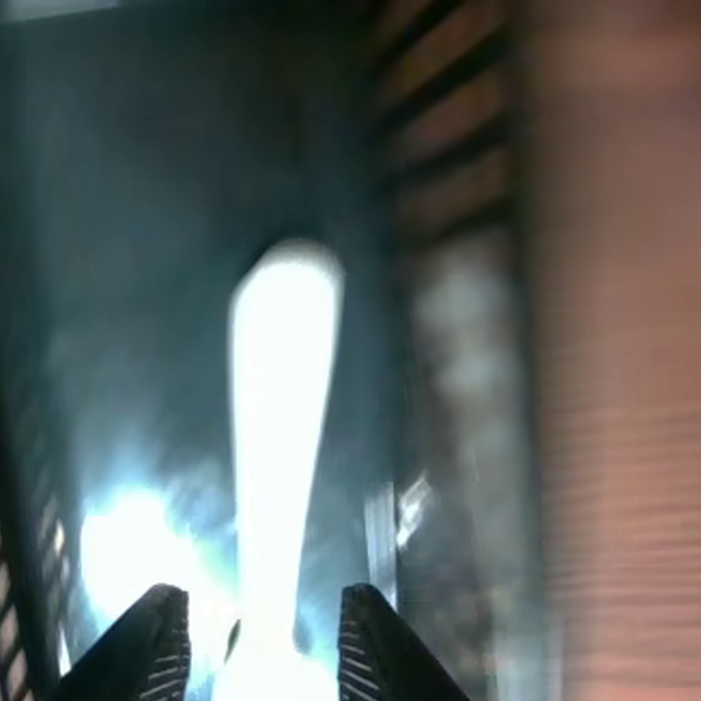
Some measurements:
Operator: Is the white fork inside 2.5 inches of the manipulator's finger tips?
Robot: no
